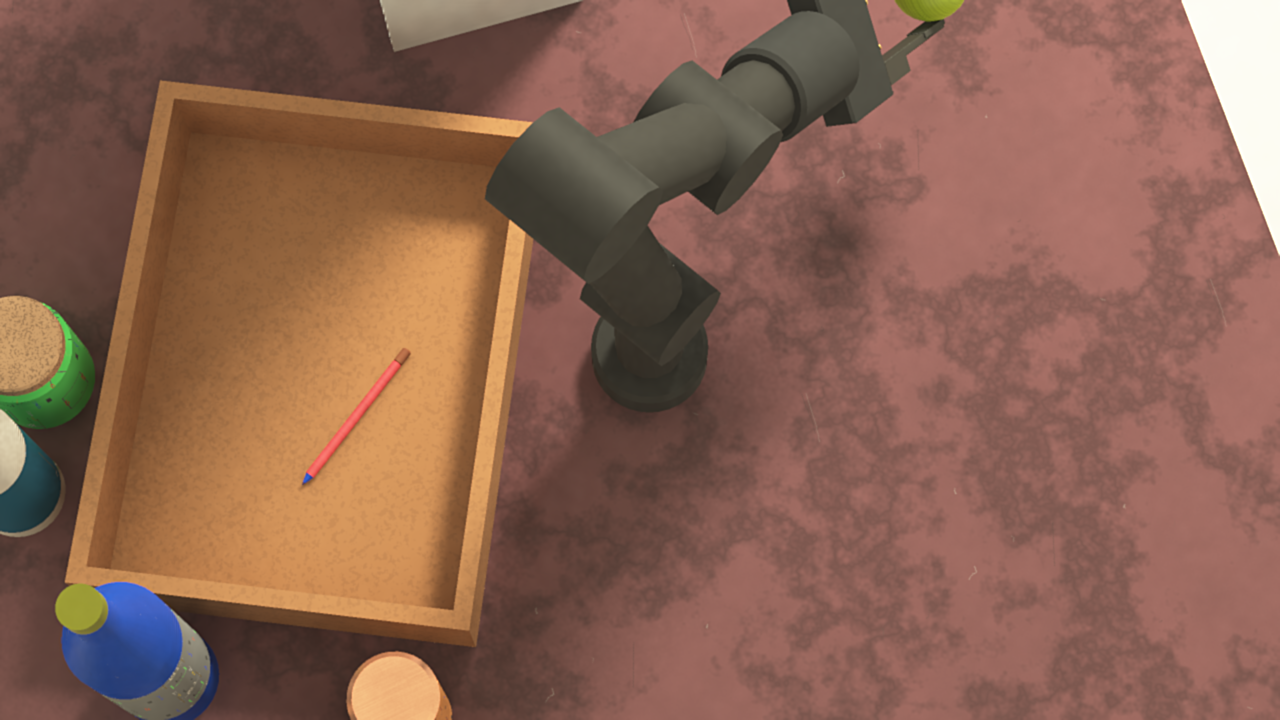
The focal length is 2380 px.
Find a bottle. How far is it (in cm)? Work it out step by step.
Position in the image: (136, 651)
Edges: (104, 696), (164, 603)
Size in pixels = √((164 - 104)² + (696 - 603)²) = 111 px
Real size ≈ 7.4 cm
Distance = focal length · real size / size in pixels = 2380 · 7.4 / 111 = 158.7 cm
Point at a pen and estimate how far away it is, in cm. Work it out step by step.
Position in the image: (356, 415)
Edges: (302, 484), (407, 349)
Size in pixels = √((407 - 302)² + (484 - 349)²) = 171 px
Real size ≈ 13.3 cm
Distance = focal length · real size / size in pixels = 2380 · 13.3 / 171 = 185.1 cm
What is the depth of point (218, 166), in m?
1.92
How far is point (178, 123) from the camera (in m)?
1.88
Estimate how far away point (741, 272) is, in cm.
189.4
